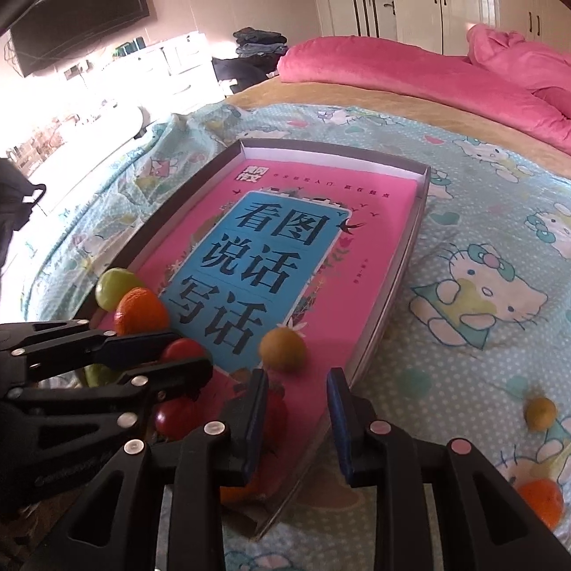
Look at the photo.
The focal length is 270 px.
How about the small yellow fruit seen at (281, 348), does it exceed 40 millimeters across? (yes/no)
no
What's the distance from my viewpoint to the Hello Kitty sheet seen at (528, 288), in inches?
6.5 inches
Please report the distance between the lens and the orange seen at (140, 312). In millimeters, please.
159 millimeters
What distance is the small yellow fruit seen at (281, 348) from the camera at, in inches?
5.8 inches
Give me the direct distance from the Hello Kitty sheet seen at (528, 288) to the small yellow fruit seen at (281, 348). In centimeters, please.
20.6 centimeters
